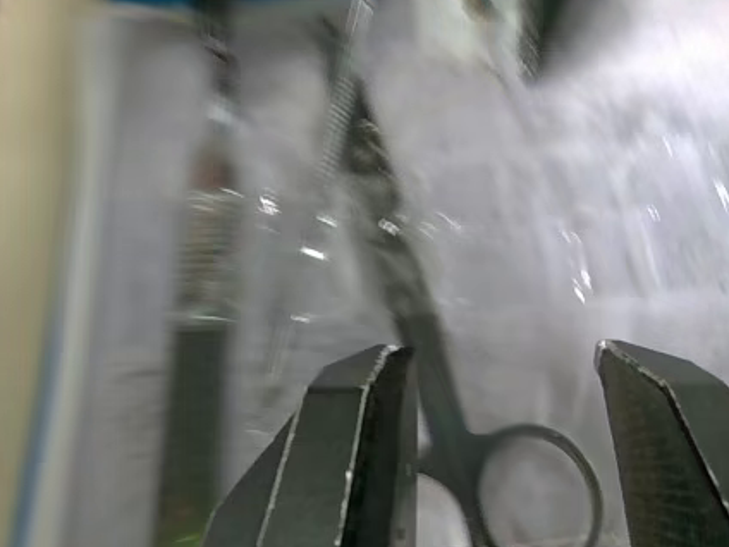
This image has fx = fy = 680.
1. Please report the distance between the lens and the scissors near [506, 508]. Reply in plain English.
Along the camera's viewing axis, the scissors near [506, 508] is 11.5 centimeters out.
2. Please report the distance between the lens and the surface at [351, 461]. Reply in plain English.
Along the camera's viewing axis, the surface at [351, 461] is 6.5 centimeters out.
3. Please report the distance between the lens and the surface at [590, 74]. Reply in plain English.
Along the camera's viewing axis, the surface at [590, 74] is 15.7 centimeters out.
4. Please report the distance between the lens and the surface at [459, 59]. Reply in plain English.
Along the camera's viewing axis, the surface at [459, 59] is 16.3 centimeters out.
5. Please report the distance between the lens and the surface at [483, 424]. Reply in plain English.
Along the camera's viewing axis, the surface at [483, 424] is 12.2 centimeters out.
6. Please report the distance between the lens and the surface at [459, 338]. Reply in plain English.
Along the camera's viewing axis, the surface at [459, 338] is 13.0 centimeters out.
